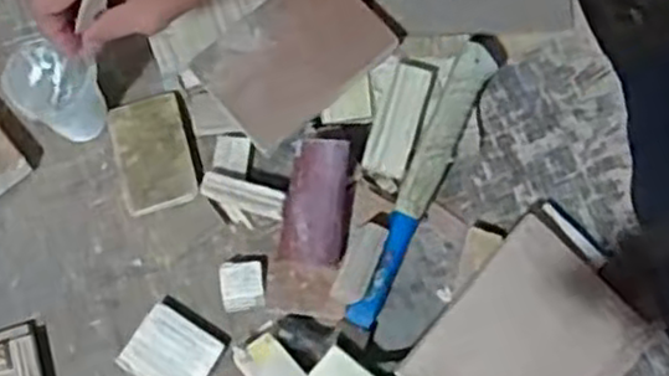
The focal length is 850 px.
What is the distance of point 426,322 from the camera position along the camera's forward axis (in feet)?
2.255

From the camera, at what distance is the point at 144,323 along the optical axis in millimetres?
671

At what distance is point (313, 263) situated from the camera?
0.664 meters

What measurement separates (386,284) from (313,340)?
0.072 meters

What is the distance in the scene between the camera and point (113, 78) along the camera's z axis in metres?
0.719

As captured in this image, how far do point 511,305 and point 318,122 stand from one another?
8.37 inches

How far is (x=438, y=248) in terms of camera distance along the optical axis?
70.3 centimetres

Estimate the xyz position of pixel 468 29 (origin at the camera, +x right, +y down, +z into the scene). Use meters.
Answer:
(0.117, -0.139, 0.742)

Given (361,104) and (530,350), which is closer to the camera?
(530,350)

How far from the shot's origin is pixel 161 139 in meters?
0.705

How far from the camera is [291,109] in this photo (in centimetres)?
69.9

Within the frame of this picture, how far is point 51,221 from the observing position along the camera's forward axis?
713 millimetres

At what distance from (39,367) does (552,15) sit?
0.520m

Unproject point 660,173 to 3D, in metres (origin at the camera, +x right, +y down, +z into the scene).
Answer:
(0.212, -0.010, 0.561)

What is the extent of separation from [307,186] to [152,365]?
0.182 metres

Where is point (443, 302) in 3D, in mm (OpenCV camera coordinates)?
(86, 90, 687)

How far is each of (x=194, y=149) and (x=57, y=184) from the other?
0.121 m

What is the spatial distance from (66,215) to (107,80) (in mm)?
119

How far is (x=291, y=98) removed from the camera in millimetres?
700

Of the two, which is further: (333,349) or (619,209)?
(619,209)
